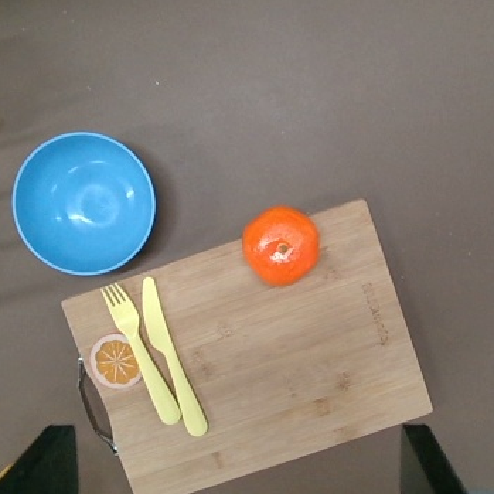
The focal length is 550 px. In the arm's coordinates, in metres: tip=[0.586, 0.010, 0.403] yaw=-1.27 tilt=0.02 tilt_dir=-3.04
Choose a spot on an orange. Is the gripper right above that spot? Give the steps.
Orange: at (280, 241)
Spot straight below the gripper: (265, 259)
Error right in the image ≈ 0.015 m
Error up in the image ≈ 0.016 m
Image right, in the arm's axes = (cos(yaw), sin(yaw)) = (cos(-1.27), sin(-1.27)) = (0.296, -0.955)
Image up, in the arm's axes = (-sin(yaw), cos(yaw)) = (0.955, 0.296)
Move = error right × image right + error up × image up = 0.015 × (0.296, -0.955) + 0.016 × (0.955, 0.296) = (0.020, -0.010) m
Goal = tip + move = (0.586, 0.010) + (0.020, -0.010) = (0.606, 0.000) m
Length of the move = √(0.020² + (-0.010)²) = 0.022 m
Lined up (within 0.02 m)? 0.022 ≥ 0.02, so no
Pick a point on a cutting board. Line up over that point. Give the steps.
Cutting board: at (300, 368)
Spot straight below the gripper: (265, 259)
Error right in the image ≈ 0.032 m
Error up in the image ≈ -0.123 m
Image right, in the arm's axes = (cos(yaw), sin(yaw)) = (cos(-1.27), sin(-1.27)) = (0.296, -0.955)
Image up, in the arm's axes = (-sin(yaw), cos(yaw)) = (0.955, 0.296)
Move = error right × image right + error up × image up = 0.032 × (0.296, -0.955) + (-0.123) × (0.955, 0.296) = (-0.108, -0.067) m
Goal = tip + move = (0.586, 0.010) + (-0.108, -0.067) = (0.478, -0.057) m
Length of the move = √((-0.108)² + (-0.067)²) = 0.127 m
Lined up before the move (within 0.02 m)? 0.127 ≥ 0.02, so no
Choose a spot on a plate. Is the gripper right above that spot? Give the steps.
Plate: at (82, 191)
Spot straight below the gripper: (265, 259)
Error right in the image ≈ -0.183 m
Error up in the image ≈ 0.065 m
Image right, in the arm's axes = (cos(yaw), sin(yaw)) = (cos(-1.27), sin(-1.27)) = (0.296, -0.955)
Image up, in the arm's axes = (-sin(yaw), cos(yaw)) = (0.955, 0.296)
Move = error right × image right + error up × image up = -0.183 × (0.296, -0.955) + 0.065 × (0.955, 0.296) = (0.008, 0.194) m
Goal = tip + move = (0.586, 0.010) + (0.008, 0.194) = (0.594, 0.204) m
Length of the move = √(0.008² + 0.194²) = 0.194 m
Lined up (within 0.02 m)? 0.194 ≥ 0.02, so no
